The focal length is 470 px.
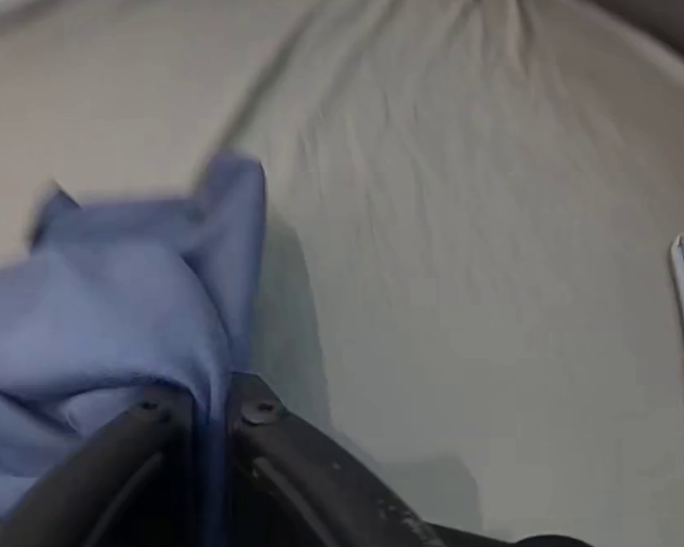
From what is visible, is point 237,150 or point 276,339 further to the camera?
point 237,150

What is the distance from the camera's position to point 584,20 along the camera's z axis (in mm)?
550

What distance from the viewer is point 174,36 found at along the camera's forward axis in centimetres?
60.7

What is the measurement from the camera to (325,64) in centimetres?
50.1

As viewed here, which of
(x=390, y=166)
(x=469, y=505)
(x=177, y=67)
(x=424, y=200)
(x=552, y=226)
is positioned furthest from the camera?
(x=177, y=67)

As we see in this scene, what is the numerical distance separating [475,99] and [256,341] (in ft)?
1.04

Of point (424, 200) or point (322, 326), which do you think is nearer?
point (322, 326)

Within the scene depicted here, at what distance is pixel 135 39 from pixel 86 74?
0.12m

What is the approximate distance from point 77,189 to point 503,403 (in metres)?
0.38

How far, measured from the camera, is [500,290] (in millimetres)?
295

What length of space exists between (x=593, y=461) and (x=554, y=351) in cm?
6.9

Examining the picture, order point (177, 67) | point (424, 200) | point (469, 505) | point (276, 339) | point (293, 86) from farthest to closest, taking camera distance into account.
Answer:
point (177, 67)
point (293, 86)
point (424, 200)
point (276, 339)
point (469, 505)

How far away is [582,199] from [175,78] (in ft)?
1.51

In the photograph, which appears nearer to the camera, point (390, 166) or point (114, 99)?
point (390, 166)

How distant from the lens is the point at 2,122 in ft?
1.58

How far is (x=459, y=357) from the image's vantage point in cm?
26.9

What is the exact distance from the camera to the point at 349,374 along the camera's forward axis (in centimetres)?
26.6

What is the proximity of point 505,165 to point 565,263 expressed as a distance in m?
0.10

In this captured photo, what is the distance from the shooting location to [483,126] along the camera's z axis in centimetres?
40.3

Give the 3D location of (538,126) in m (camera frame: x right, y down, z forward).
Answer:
(0.184, -0.122, 0.400)

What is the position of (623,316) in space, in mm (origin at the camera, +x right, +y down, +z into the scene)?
(179, 34, 273)

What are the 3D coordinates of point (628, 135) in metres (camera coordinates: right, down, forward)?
(0.273, -0.109, 0.383)

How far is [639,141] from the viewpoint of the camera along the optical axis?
0.38 metres
